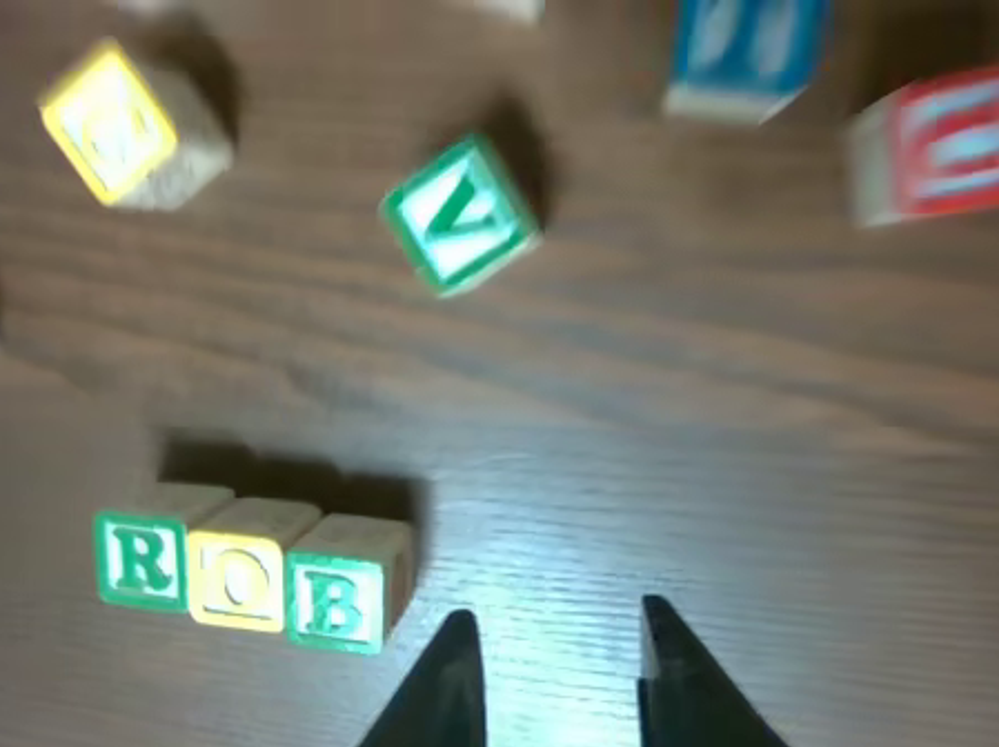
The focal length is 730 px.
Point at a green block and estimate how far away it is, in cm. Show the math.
Pixel: (459, 214)
Edges: (407, 254), (510, 185)
Size in the image = sqrt((510 - 407)**2 + (254 - 185)**2) = 124 px
Physical size ~ 3.2 cm
Distance = focal length * physical size / size in the image = 730 * 3.2 / 124 = 18.8 cm
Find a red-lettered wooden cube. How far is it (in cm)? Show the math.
Pixel: (953, 154)
Edges: (939, 78), (958, 212)
Size in the image = sqrt((958 - 939)**2 + (212 - 78)**2) = 135 px
Physical size ~ 3.1 cm
Distance = focal length * physical size / size in the image = 730 * 3.1 / 135 = 16.8 cm
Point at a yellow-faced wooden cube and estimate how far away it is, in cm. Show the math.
Pixel: (241, 541)
Edges: (242, 627), (258, 499)
Size in the image = sqrt((258 - 242)**2 + (627 - 499)**2) = 129 px
Physical size ~ 4.0 cm
Distance = focal length * physical size / size in the image = 730 * 4.0 / 129 = 22.6 cm
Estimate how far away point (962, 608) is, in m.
0.218
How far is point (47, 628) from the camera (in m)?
0.264
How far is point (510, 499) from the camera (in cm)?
23.0
